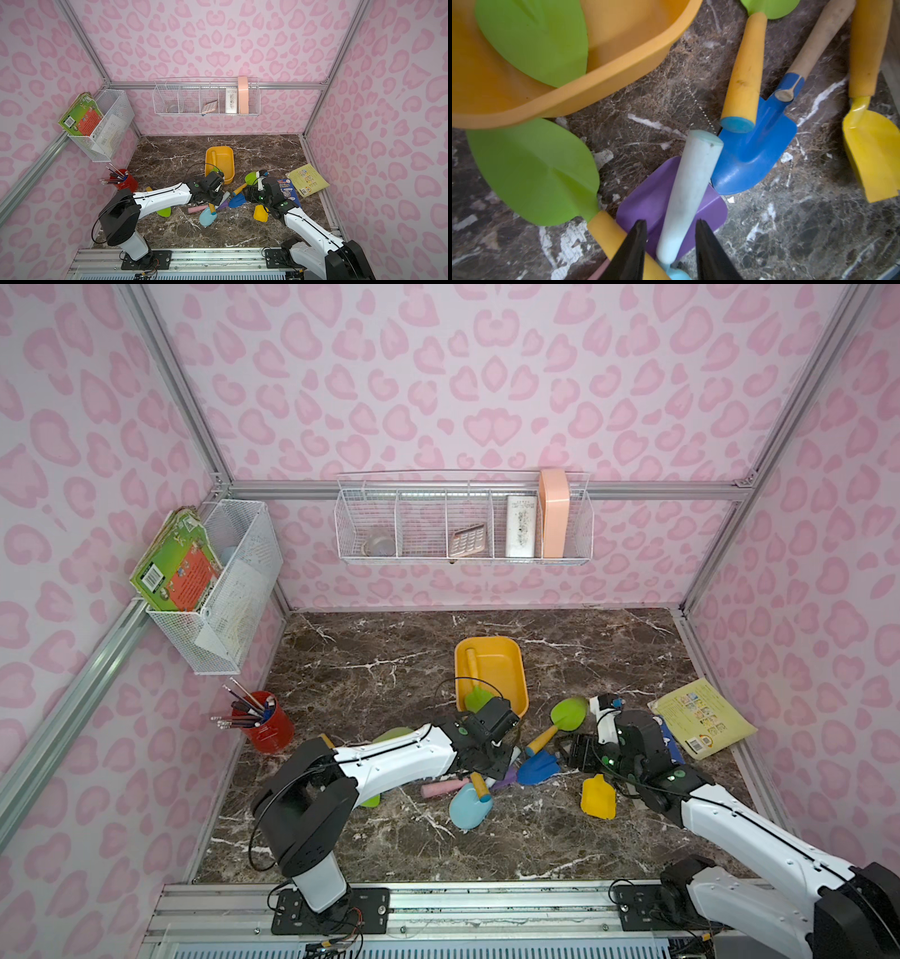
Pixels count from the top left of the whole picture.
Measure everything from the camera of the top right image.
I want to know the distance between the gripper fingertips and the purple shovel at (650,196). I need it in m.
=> ~0.040 meters
